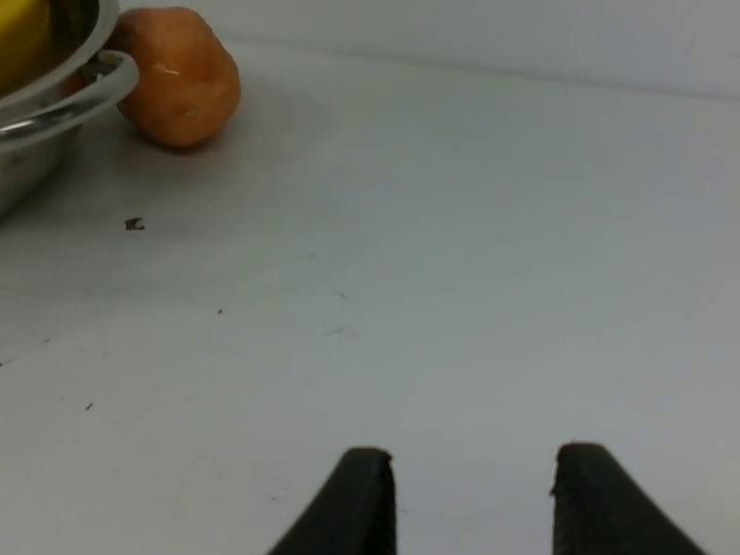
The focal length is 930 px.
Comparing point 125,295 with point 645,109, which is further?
point 645,109

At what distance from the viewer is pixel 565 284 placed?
1.321 feet

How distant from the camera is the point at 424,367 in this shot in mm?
359

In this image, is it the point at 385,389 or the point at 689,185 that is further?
the point at 689,185

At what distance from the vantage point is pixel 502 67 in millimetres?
569

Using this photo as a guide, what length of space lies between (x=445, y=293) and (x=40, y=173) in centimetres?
18.3

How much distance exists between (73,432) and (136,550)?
0.184 feet

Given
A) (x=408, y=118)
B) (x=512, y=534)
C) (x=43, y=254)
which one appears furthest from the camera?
(x=408, y=118)

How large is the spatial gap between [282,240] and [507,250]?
10.1 cm

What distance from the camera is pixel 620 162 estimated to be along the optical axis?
0.489 meters

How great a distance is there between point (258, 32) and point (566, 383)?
1.090 ft

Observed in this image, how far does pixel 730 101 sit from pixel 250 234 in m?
0.311

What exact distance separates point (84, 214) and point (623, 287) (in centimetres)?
24.2

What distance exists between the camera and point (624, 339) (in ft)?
1.230

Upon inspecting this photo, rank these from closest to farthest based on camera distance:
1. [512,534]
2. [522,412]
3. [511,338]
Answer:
[512,534] < [522,412] < [511,338]

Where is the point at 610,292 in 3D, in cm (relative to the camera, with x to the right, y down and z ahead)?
(10.4, 0.7, 40.0)

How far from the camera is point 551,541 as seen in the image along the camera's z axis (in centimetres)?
29.6

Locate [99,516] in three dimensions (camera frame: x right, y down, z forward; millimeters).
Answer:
(-84, 75, 302)

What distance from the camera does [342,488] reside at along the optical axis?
103mm

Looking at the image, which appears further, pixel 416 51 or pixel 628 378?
pixel 416 51

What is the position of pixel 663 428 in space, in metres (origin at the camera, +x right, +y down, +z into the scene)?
(0.107, 0.056, 0.337)

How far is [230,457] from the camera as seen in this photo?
1.057 feet

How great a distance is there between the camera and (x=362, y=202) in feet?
1.471
